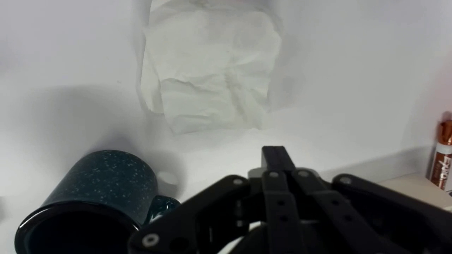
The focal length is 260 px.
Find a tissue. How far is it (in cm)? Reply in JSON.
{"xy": [212, 67], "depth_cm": 24.7}
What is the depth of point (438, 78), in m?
0.283
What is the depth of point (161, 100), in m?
0.261
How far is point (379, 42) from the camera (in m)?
0.259
